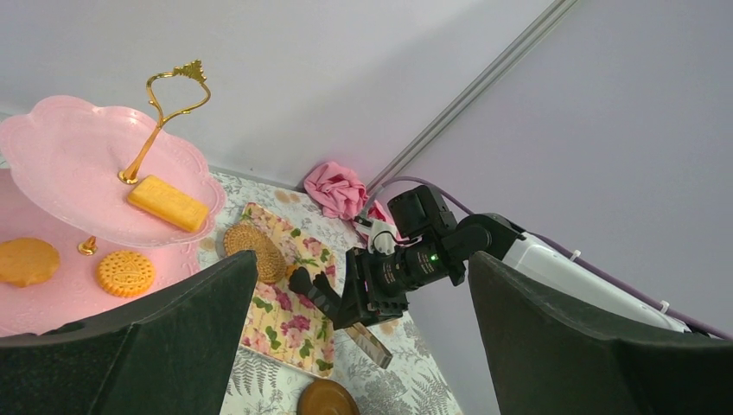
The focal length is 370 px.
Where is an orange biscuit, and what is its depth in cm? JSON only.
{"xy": [125, 270], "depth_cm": 34.4}
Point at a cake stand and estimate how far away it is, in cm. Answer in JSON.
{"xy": [72, 144], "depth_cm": 28.3}
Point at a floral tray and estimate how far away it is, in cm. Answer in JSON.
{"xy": [289, 328], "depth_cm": 58.3}
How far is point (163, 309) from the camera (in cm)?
8.6
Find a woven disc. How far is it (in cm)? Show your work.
Position in the image: (245, 238)
Opposite edges: (228, 230), (284, 275)
Size in the image = sqrt((284 - 228)^2 + (275 - 230)^2) = 72 px
True size: about 12.2 cm
Depth = focal length * true size / size in the image = 370 * 12.2 / 72 = 62.7 cm
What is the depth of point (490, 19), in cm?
77.0
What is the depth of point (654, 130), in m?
0.68
